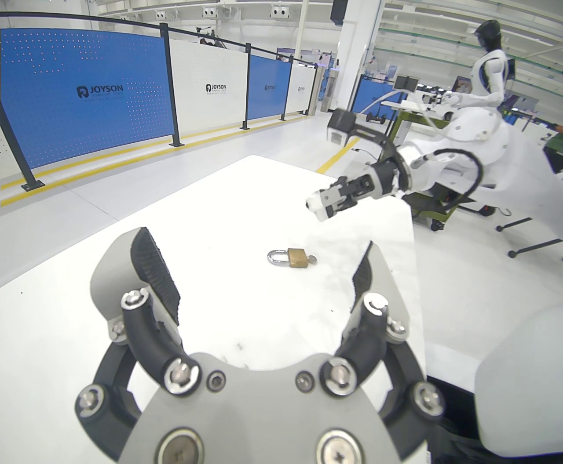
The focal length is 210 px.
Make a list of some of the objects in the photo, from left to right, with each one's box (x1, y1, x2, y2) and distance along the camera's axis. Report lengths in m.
- blue barrier panel: [0, 29, 174, 168], 1.439 m
- white barrier panel: [170, 39, 248, 134], 2.539 m
- blue barrier panel: [248, 55, 291, 120], 3.451 m
- brass padlock: [267, 248, 317, 268], 0.395 m
- white barrier panel: [285, 63, 315, 113], 4.239 m
- black wall speaker: [330, 0, 347, 26], 4.083 m
- blue barrier panel: [352, 79, 403, 120], 4.755 m
- green metal cart: [389, 109, 457, 231], 1.692 m

